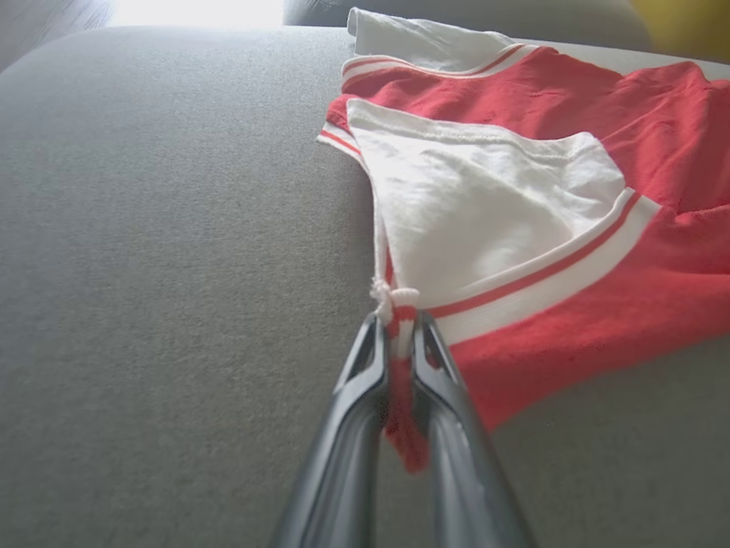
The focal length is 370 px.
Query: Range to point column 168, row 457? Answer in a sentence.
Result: It's about 5.4 in away.
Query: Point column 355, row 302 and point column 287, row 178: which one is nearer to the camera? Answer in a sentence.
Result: The closer one is point column 355, row 302.
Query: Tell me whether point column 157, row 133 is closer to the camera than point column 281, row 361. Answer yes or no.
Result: no
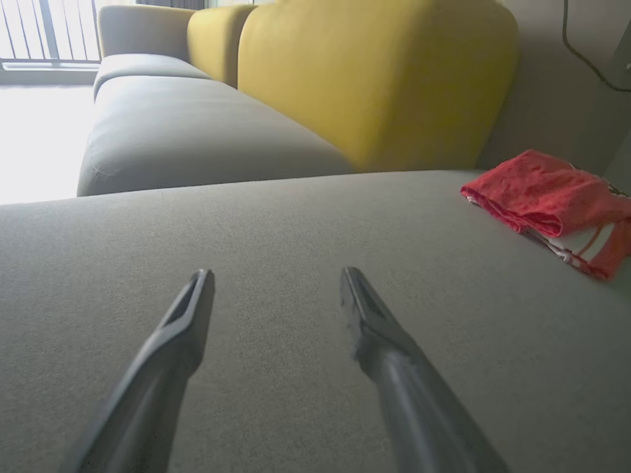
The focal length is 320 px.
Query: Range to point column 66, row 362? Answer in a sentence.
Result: It's about 6.9 in away.
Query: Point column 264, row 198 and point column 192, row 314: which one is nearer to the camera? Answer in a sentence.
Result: The closer one is point column 192, row 314.
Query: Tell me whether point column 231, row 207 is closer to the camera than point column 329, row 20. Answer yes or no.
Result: yes
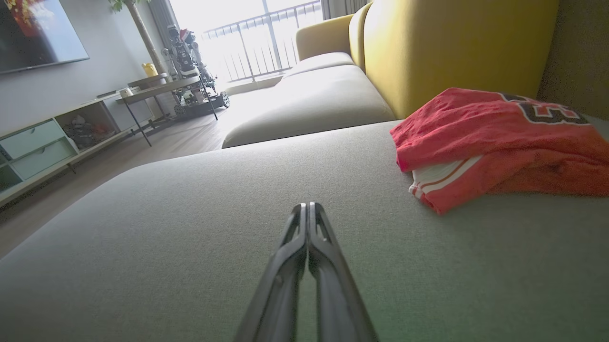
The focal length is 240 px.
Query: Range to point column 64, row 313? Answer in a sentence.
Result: It's about 10.0 in away.
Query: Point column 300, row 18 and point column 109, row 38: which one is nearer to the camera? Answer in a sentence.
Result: The closer one is point column 109, row 38.
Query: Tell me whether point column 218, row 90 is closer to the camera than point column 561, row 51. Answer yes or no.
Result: no
